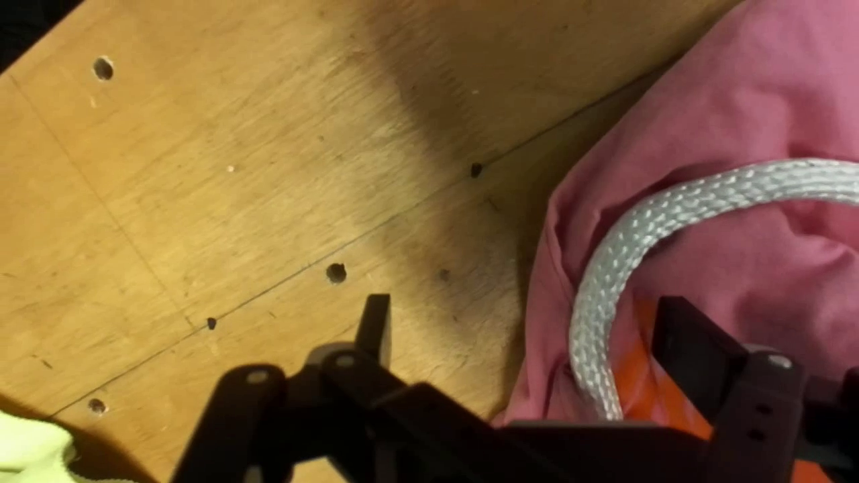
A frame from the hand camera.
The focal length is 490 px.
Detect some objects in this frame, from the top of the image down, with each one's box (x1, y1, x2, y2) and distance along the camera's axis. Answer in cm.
pink cloth: [503, 0, 859, 422]; 15.4 cm
white braided rope: [568, 158, 859, 420]; 16.0 cm
orange cloth: [613, 301, 829, 483]; 17.5 cm
yellow cloth: [0, 411, 96, 483]; 26.5 cm

